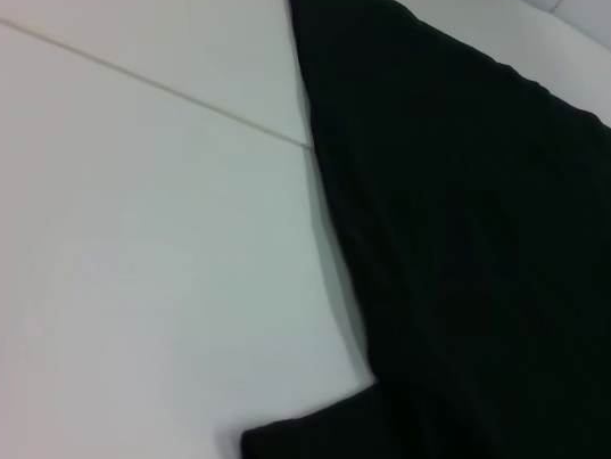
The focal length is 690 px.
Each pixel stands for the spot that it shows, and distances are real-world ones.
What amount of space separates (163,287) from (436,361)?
0.120 meters

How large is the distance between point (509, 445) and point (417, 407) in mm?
46

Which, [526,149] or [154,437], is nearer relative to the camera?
[154,437]

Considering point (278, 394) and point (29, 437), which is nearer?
point (29, 437)

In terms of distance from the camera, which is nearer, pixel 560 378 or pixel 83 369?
pixel 83 369

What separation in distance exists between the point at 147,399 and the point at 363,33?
377 mm

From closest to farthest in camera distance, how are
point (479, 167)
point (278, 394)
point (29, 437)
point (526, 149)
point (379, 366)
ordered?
point (29, 437), point (278, 394), point (379, 366), point (479, 167), point (526, 149)

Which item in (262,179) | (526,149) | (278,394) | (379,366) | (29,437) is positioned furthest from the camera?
(526,149)

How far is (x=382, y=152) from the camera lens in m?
0.409

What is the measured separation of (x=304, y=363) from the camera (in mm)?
260

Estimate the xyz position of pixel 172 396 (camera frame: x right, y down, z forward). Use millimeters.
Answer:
(-42, 53, 217)

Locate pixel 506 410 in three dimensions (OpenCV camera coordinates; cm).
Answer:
(8.7, 7.9, 30.2)

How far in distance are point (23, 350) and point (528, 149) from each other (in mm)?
441

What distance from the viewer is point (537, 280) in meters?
0.407

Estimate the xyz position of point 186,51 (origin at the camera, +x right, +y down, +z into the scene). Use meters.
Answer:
(-0.064, -0.095, 0.374)

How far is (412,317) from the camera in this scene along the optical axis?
1.014 ft

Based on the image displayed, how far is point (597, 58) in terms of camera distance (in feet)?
3.153

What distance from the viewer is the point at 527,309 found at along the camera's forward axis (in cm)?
37.6

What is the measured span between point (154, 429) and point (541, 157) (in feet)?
1.407

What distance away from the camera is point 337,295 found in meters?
0.300

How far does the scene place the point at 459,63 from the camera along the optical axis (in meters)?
0.585

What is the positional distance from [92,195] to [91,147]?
2.8 centimetres

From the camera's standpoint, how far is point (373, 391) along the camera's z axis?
26.8cm
